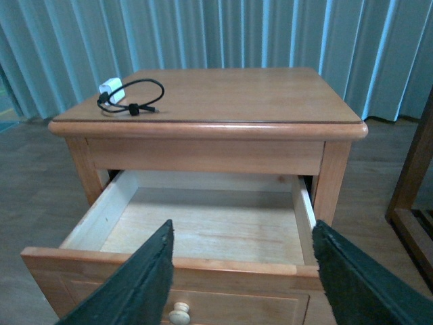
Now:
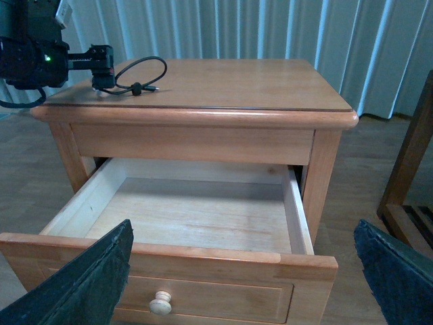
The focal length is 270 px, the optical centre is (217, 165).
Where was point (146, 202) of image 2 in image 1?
[159, 212]
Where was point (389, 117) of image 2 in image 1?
[394, 120]
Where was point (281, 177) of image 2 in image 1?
[291, 185]
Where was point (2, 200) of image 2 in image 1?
[14, 208]
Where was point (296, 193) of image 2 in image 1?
[307, 203]
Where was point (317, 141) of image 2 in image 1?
[327, 152]
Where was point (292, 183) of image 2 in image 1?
[303, 192]
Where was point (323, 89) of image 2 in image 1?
[331, 100]
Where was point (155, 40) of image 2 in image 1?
[160, 48]
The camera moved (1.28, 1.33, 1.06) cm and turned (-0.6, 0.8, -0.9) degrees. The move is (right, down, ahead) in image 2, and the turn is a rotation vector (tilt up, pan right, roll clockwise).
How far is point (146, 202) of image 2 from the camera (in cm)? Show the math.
Match in image 1: (159, 212)
Lens distortion: small
Corrected for the turn = (159, 212) rotated by (0.6, -0.8, 0.9) degrees = (154, 208)
Shift in x = 154 - 146 = 8 px, too small to triangulate
Depth by eye ≈ 50.8 cm
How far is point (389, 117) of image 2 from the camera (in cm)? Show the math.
Match in image 1: (394, 120)
Lens distortion: small
Corrected for the turn = (394, 120) rotated by (0.6, -0.8, 0.9) degrees = (390, 120)
Shift in y = 120 - 117 = 3 px, too small to triangulate
Depth by eye ≈ 151.1 cm
